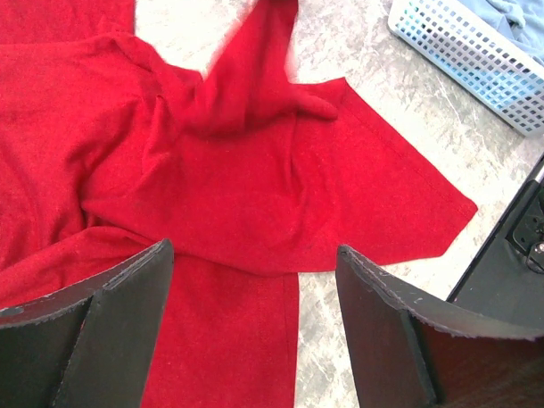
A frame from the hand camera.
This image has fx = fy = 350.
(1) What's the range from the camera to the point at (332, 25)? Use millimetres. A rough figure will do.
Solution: approximately 513 mm
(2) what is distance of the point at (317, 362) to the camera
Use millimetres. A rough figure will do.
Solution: approximately 340 mm
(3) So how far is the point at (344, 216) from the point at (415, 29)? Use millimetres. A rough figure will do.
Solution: approximately 305 mm
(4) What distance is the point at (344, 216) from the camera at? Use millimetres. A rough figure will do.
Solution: approximately 399 mm
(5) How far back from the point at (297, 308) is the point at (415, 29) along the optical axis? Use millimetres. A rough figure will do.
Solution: approximately 148 mm
